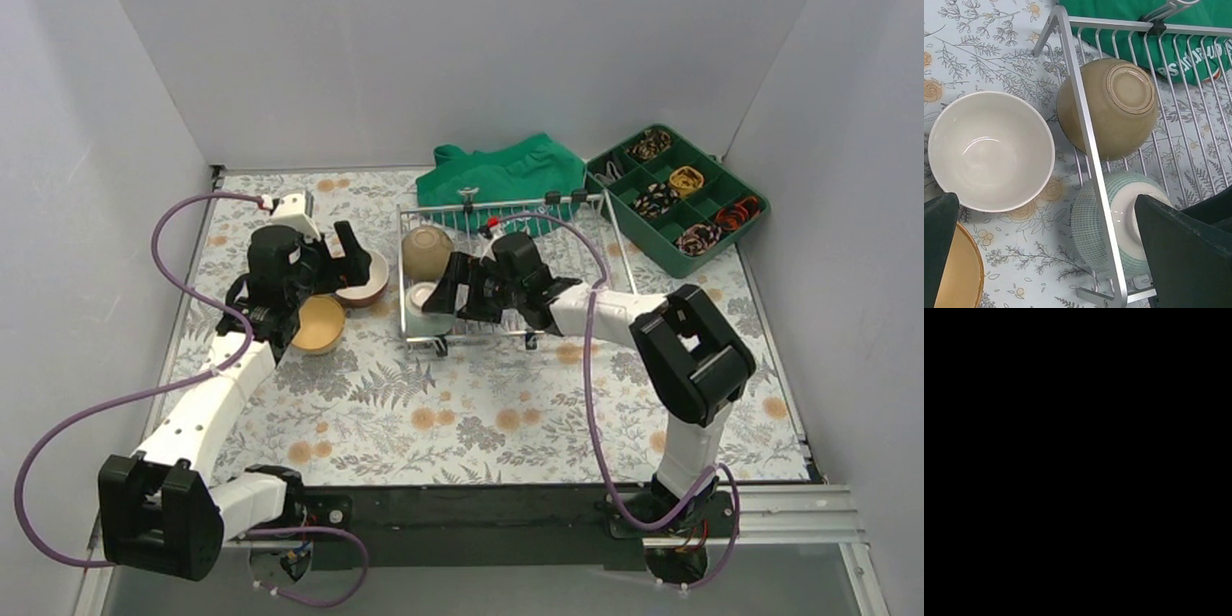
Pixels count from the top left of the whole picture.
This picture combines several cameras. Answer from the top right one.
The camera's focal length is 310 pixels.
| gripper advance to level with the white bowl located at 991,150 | 0.141 m. |
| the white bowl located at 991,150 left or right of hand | Left. |
